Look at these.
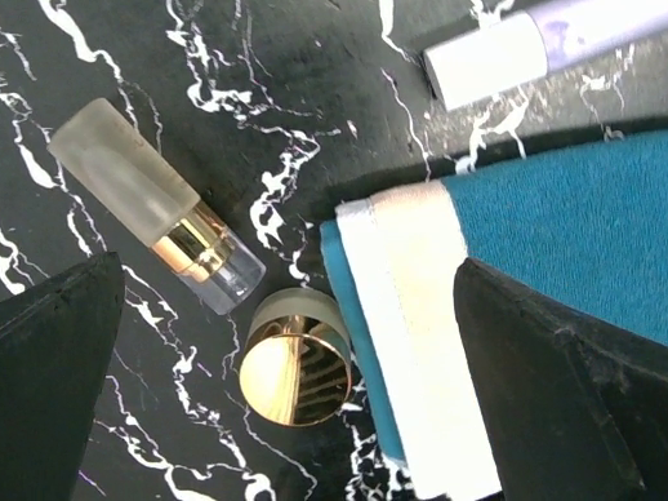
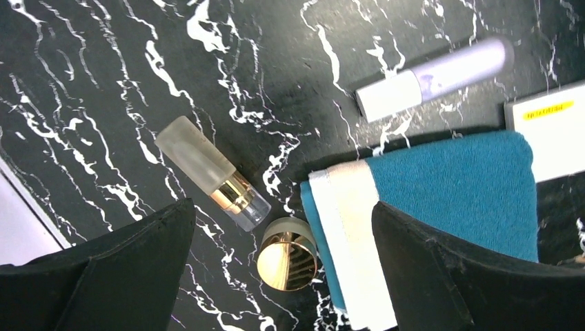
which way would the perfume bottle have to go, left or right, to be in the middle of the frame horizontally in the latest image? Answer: Right.
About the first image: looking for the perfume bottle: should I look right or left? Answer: Left.
